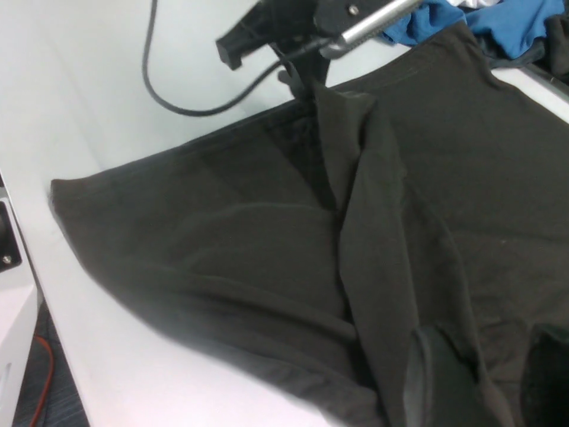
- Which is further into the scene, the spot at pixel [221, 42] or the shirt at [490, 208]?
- the shirt at [490, 208]
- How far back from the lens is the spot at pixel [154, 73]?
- 62.8 cm
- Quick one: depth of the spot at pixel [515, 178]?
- 51.4 cm
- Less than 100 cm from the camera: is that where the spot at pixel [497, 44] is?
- yes
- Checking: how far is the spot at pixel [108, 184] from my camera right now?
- 50.6 cm
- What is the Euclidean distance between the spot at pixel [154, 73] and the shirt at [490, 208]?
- 39.7 cm
